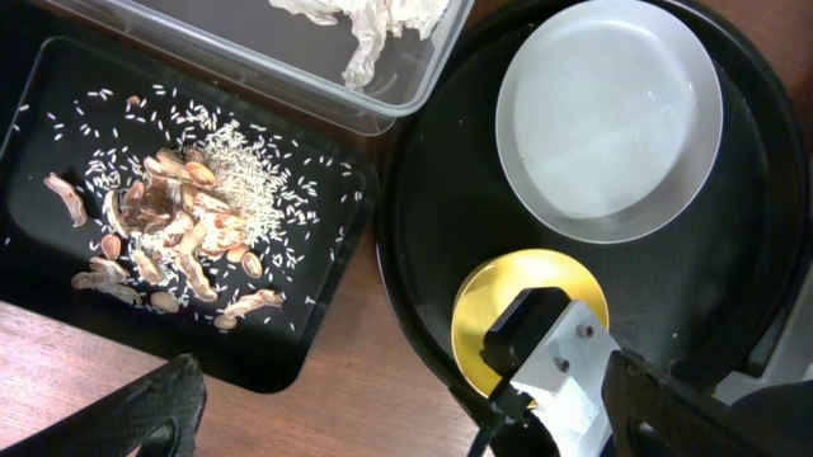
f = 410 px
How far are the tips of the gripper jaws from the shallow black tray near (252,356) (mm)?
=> 267 mm
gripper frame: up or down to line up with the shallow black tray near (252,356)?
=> down
